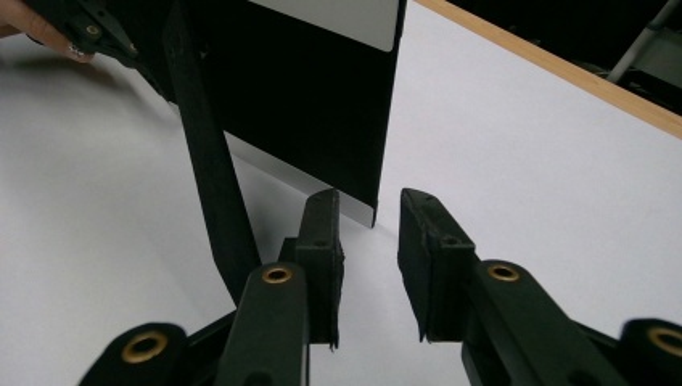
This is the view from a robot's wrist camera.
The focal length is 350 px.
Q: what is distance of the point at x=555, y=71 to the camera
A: 41.2 centimetres
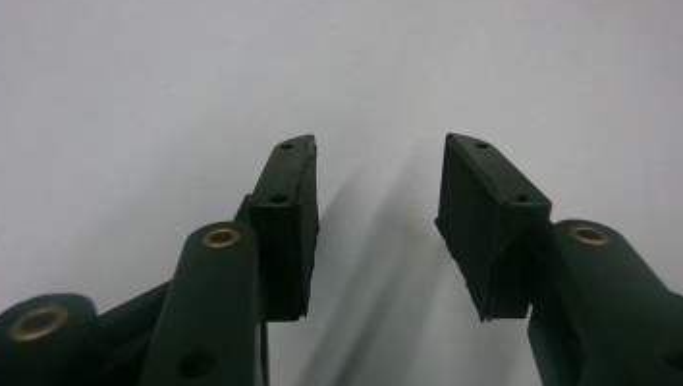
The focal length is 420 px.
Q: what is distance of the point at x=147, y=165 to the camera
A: 12.1 centimetres
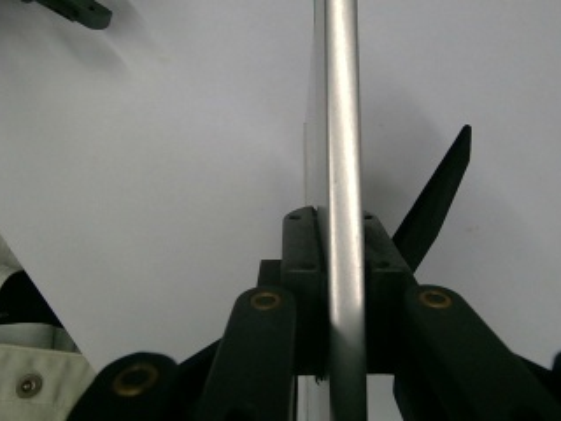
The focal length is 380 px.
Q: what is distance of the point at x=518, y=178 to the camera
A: 25.1 centimetres
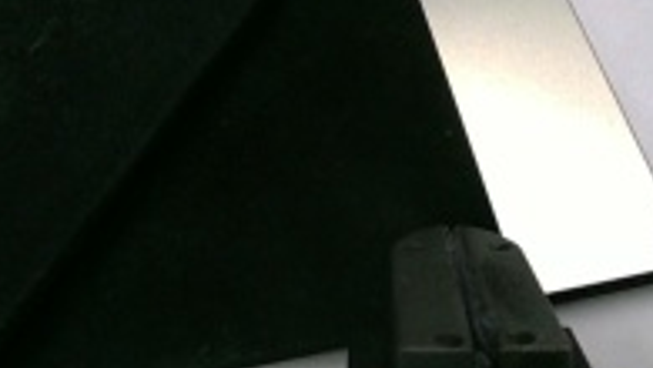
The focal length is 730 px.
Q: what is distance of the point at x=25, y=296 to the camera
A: 9.2 centimetres
